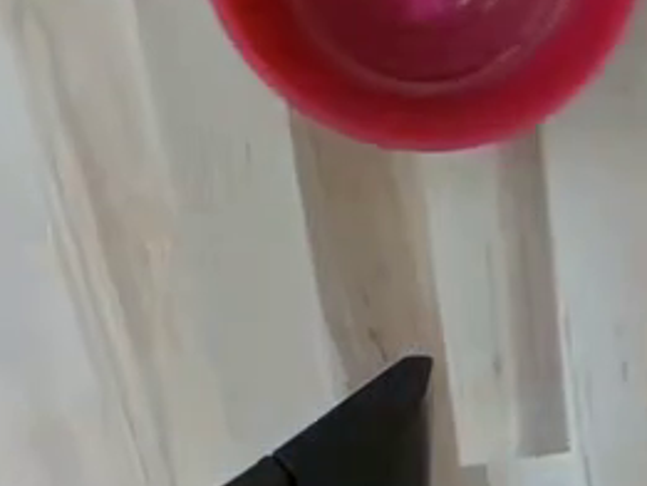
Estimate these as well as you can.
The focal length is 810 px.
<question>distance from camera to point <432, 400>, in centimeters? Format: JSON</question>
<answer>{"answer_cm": 31.4}</answer>
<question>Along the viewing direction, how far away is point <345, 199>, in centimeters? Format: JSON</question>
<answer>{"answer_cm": 29.9}</answer>
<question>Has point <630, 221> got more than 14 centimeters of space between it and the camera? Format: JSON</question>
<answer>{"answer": true}</answer>
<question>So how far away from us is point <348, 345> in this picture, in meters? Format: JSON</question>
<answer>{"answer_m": 0.312}</answer>
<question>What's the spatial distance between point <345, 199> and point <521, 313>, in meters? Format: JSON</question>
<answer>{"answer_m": 0.080}</answer>
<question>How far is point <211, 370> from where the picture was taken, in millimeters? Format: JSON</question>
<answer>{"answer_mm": 320}</answer>
